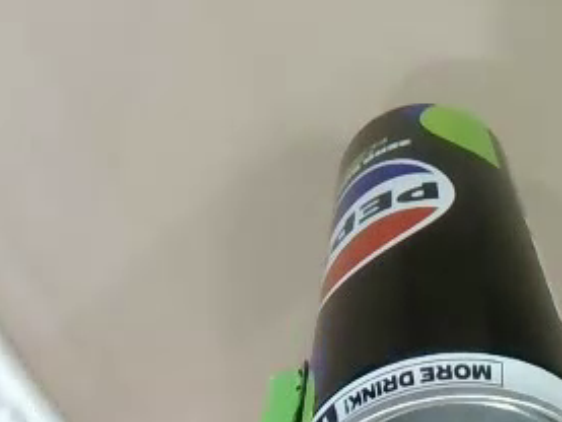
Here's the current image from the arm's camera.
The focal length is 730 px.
(1) ok so the surface at (x=402, y=47) and the can near (x=420, y=313), which one is further away from the camera in this shot
Solution: The surface at (x=402, y=47)
(2) does the camera sit more than 560mm from the surface at (x=143, y=9)
Yes or no?
Solution: No
(3) For my depth test, please say which of the surface at (x=11, y=238) and the surface at (x=181, y=92) is the farther object.
Solution: The surface at (x=11, y=238)
(4) Let me know the depth of the surface at (x=287, y=258). Report lengths in millimetres.
Solution: Approximately 317mm
(5) Where along the depth axis is the surface at (x=165, y=193), counting from the camera (millimetres)?
Solution: Approximately 325mm
(6) The can near (x=420, y=313) from the surface at (x=11, y=238), distance (millimetres)?
Solution: Approximately 285mm
(7) Report the depth value at the surface at (x=494, y=80). Report lengths in millimetres.
Solution: Approximately 264mm
